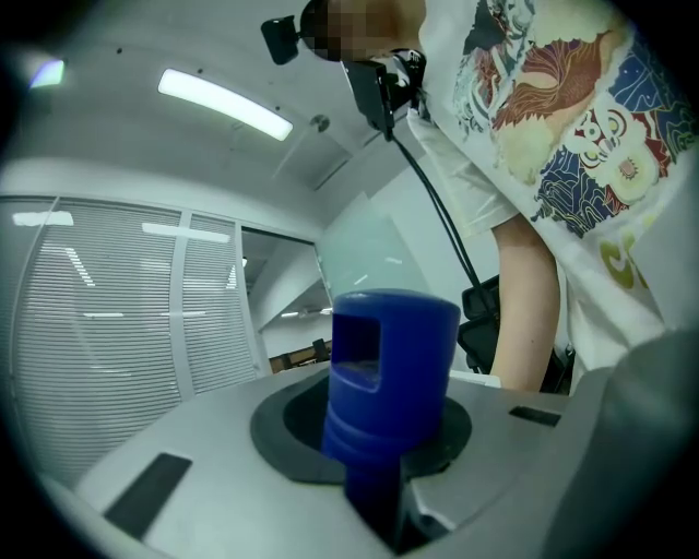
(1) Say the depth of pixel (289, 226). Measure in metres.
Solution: 1.994
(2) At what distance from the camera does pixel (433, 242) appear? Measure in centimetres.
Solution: 148.4
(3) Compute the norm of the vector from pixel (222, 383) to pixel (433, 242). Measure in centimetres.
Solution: 205.0
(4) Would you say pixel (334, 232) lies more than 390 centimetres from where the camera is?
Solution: no
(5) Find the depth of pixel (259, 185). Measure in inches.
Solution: 73.4
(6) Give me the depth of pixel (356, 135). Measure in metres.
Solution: 2.158
